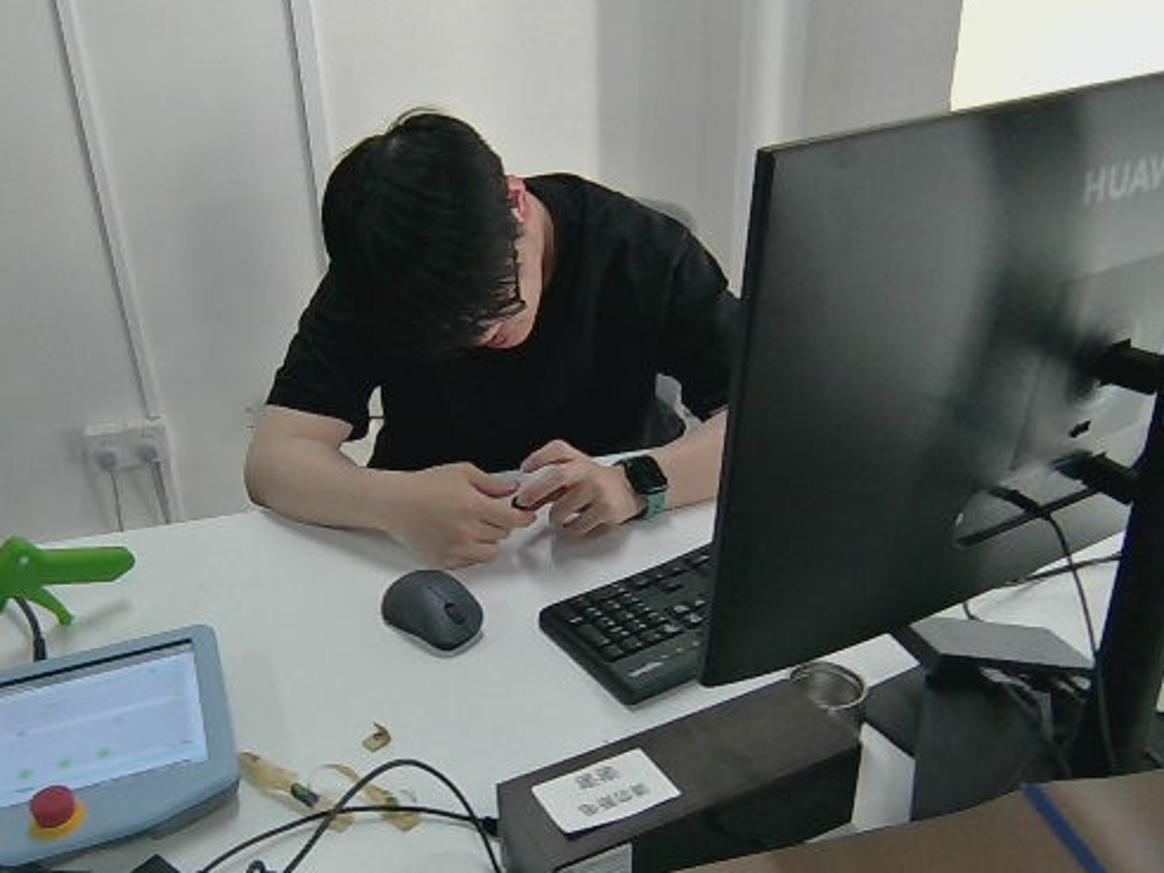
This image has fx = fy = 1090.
* **the mouse at 429,604-the tablet at 39,762 closer to camera:** the tablet
* **the mouse at 429,604 measured width:** 6.5 cm
* **point-to-point distance the keyboard at 635,632–the tablet at 39,762:** 47.6 cm
* **true length of the mouse at 429,604:** 9.2 cm
* **sensor-to-keyboard distance:** 91.5 cm
